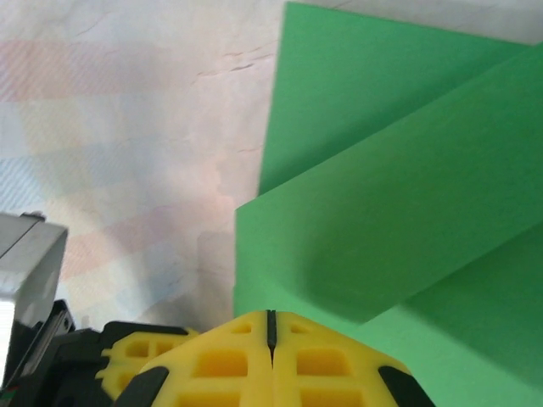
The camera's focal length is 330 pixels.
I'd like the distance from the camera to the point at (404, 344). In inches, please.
~3.8 inches
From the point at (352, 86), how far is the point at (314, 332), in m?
~0.062 metres
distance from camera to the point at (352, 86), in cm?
~8.6 centimetres
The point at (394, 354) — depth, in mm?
~101 millimetres
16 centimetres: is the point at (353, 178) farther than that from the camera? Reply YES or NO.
NO
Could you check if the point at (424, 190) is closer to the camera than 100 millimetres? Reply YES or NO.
YES
